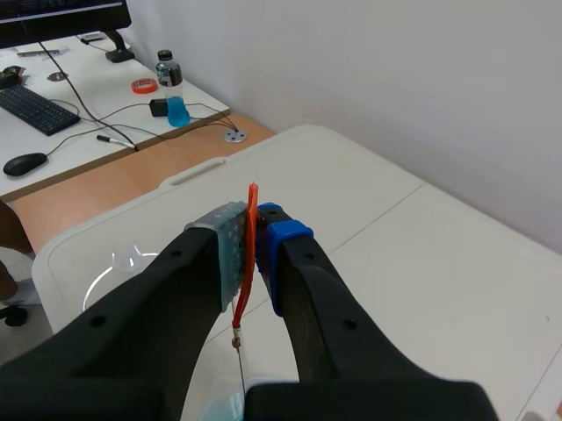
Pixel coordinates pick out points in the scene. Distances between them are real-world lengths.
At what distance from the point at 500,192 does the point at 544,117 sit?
5.96 inches

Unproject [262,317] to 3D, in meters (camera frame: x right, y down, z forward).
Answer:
(-0.027, 0.125, 0.396)

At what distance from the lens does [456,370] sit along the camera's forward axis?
13.94 inches

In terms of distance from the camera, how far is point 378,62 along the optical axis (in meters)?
0.681

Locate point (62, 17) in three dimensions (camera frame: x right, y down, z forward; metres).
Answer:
(-0.753, -0.643, 1.141)

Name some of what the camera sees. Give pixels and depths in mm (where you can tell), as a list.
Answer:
- dark screen (61, 11)
- white desk (79, 139): 1013 mm
- orange handle (250, 253): 123 mm
- mouse (25, 163): 900 mm
- keyboard (34, 108): 1125 mm
- bottle (174, 88): 1006 mm

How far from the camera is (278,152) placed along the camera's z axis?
625 millimetres

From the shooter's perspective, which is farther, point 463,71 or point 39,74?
point 39,74

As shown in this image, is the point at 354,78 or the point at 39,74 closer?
the point at 354,78

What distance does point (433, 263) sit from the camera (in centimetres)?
45.2

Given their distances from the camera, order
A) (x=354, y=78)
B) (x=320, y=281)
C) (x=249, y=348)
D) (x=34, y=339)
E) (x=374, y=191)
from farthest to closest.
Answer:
1. (x=34, y=339)
2. (x=354, y=78)
3. (x=374, y=191)
4. (x=249, y=348)
5. (x=320, y=281)

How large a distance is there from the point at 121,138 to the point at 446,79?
883 millimetres

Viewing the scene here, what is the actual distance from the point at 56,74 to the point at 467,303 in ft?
5.250

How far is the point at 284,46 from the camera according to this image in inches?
33.62

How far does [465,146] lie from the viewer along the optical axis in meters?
0.628

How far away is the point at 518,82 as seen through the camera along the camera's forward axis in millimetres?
518

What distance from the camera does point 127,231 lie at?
18.94 inches

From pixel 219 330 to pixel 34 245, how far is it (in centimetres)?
59.7
